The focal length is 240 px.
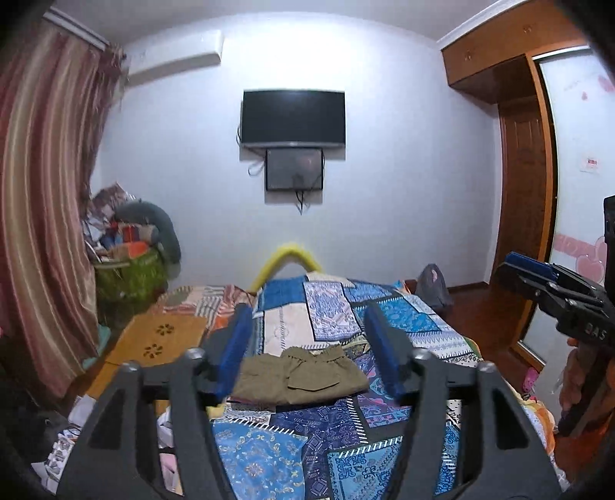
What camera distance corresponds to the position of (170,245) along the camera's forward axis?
1547 millimetres

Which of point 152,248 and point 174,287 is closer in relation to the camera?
point 152,248

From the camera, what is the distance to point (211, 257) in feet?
5.62

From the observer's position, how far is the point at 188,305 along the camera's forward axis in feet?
3.30

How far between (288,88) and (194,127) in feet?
2.50

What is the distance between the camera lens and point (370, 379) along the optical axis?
49.9cm

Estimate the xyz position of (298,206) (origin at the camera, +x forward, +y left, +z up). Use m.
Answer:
(1.702, 0.078, 0.312)

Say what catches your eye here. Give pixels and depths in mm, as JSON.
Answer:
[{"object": "patchwork bedspread", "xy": [404, 319], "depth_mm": 754}]

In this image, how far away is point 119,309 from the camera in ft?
4.09

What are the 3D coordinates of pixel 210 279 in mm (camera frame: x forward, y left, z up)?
(1753, 783, -236)

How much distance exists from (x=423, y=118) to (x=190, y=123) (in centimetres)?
187.8

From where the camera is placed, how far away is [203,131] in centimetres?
147.7

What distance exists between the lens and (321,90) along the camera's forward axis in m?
1.43

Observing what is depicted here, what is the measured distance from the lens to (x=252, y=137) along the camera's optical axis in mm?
1478

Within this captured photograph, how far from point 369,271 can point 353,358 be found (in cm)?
136.4

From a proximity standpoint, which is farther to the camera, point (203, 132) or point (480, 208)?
point (480, 208)

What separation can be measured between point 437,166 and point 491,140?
0.90 meters
